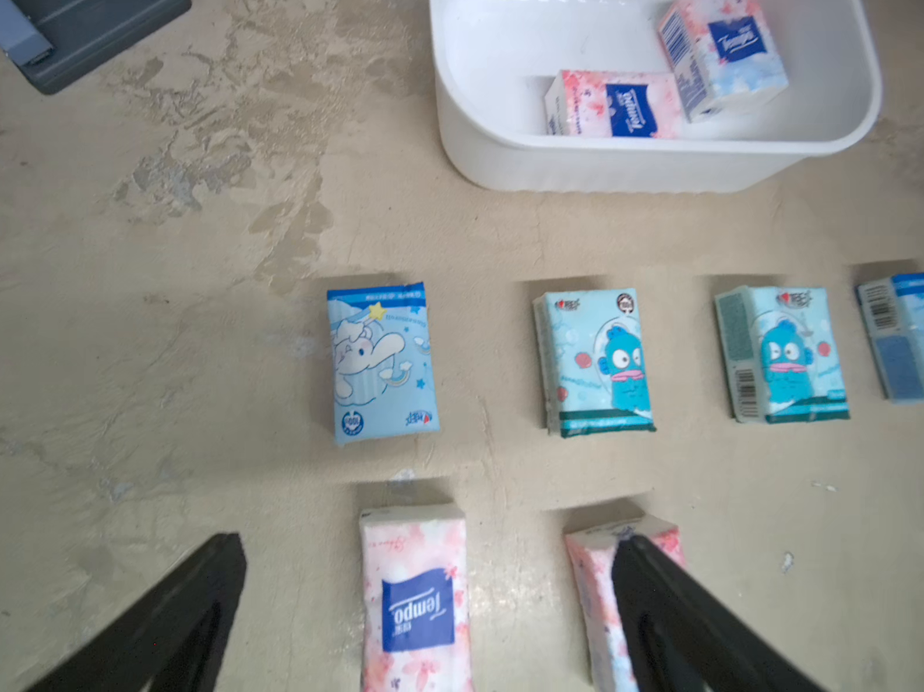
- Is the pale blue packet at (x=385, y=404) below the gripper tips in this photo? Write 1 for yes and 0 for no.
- 0.
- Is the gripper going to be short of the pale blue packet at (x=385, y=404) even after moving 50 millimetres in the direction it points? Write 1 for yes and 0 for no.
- 1
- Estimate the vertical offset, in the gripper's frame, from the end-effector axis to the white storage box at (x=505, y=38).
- 134 millimetres up.
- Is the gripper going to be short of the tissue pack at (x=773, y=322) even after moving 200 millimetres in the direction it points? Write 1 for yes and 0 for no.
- 0
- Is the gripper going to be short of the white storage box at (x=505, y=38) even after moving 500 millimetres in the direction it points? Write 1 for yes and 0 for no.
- 0
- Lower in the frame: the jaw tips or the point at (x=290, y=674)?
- The point at (x=290, y=674).
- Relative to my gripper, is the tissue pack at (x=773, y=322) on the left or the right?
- Right.
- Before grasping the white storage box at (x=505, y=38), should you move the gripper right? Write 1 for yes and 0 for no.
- 1
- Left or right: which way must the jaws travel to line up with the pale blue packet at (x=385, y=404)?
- Left.
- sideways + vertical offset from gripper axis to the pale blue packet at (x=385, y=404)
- 22 millimetres left; 26 millimetres down.
